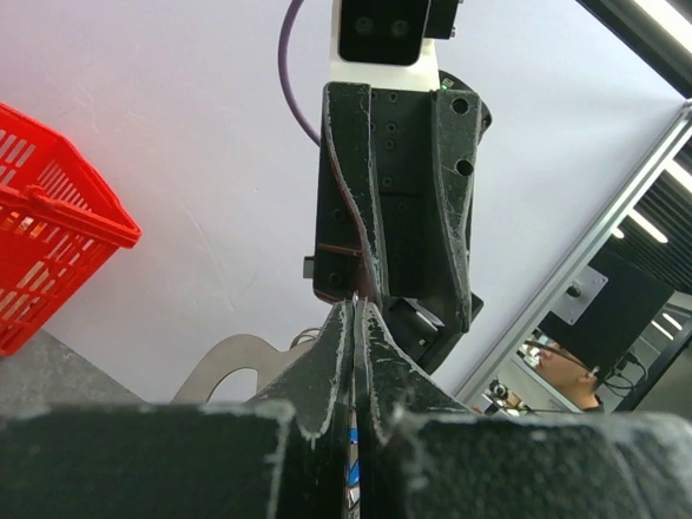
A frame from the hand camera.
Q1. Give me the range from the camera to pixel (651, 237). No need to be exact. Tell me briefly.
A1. Maybe 459 cm.

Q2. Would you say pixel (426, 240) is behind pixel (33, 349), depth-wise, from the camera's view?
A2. No.

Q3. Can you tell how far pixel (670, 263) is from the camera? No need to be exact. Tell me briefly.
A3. 475 cm, roughly.

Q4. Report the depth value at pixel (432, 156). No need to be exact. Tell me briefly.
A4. About 23 cm.

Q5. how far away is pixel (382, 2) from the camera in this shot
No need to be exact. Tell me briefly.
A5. Maybe 24 cm.

